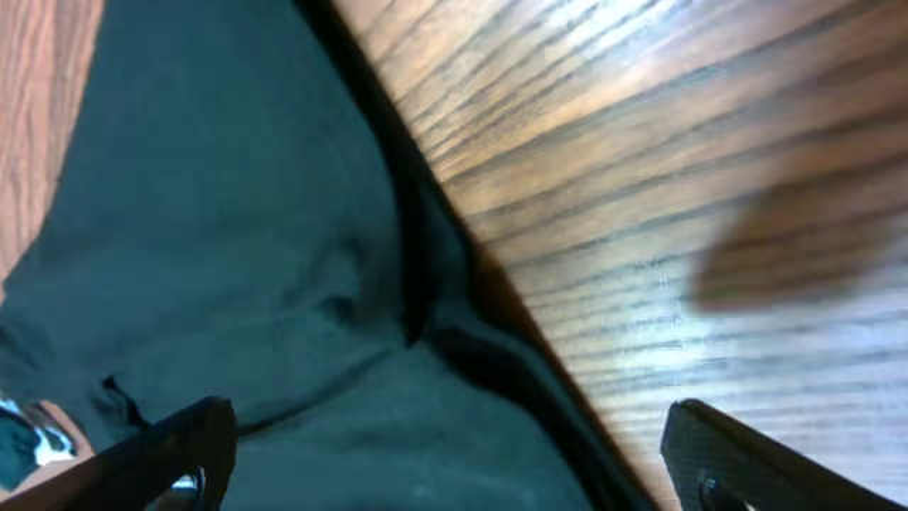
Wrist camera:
Q1. How long is a straight line from the fingertips to the garment at (x=244, y=268), in metres?
A1. 0.128m.

